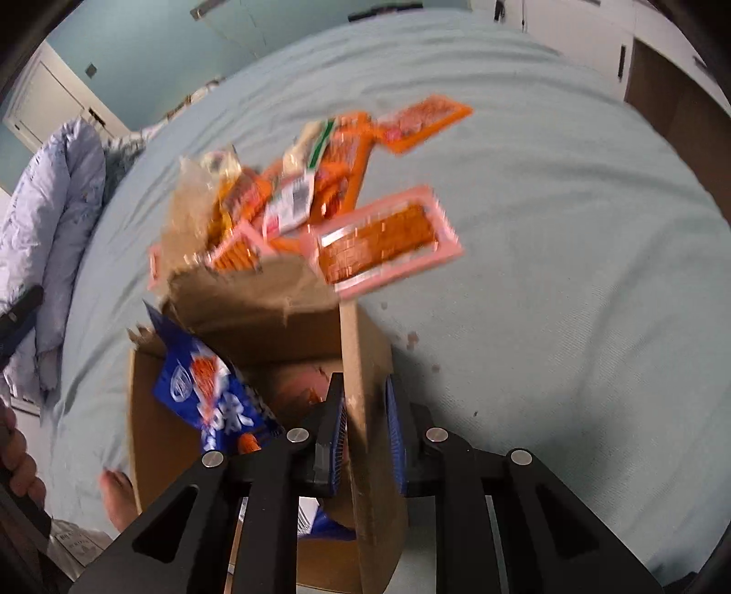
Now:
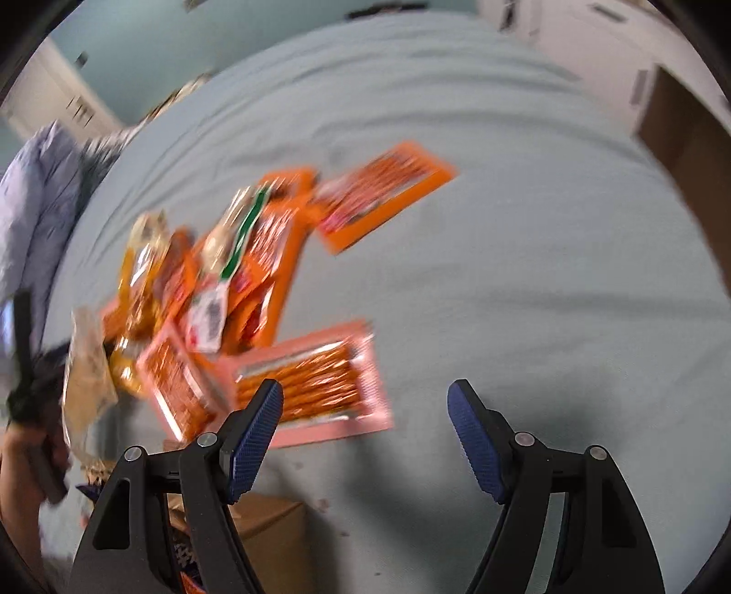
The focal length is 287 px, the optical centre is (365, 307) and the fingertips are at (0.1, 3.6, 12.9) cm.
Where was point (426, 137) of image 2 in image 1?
[449, 91]
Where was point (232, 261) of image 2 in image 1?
[310, 164]
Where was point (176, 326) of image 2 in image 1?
[250, 225]
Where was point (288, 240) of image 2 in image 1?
[358, 148]
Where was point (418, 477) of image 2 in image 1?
[493, 295]
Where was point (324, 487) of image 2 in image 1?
[409, 323]
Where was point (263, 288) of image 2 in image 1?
[341, 179]
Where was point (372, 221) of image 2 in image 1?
[421, 136]
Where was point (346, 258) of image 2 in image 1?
[406, 157]
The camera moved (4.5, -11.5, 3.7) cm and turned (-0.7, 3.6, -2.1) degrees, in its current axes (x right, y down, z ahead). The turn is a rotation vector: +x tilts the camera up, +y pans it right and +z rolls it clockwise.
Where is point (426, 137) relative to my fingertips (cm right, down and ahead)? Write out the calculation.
Same point in image 1: (449, 91)
Lens distortion: too large to triangulate
Estimated depth ≈ 26.1 cm
Right of the camera ≈ 6.5 cm
Down from the camera ≈ -18.2 cm
Offset = (right, down, depth) - fingertips = (6.5, -18.2, 26.1) - (0.1, 3.6, 12.9) = (6.4, -21.8, 13.2) cm
Between the fingers? no
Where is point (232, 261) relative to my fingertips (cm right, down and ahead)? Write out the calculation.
Same point in image 1: (310, 164)
Lens distortion: too large to triangulate
Estimated depth ≈ 23.3 cm
Right of the camera ≈ -11.7 cm
Down from the camera ≈ -4.2 cm
Offset = (right, down, depth) - fingertips = (-11.7, -4.2, 23.3) - (0.1, 3.6, 12.9) = (-11.8, -7.8, 10.4) cm
Between the fingers? no
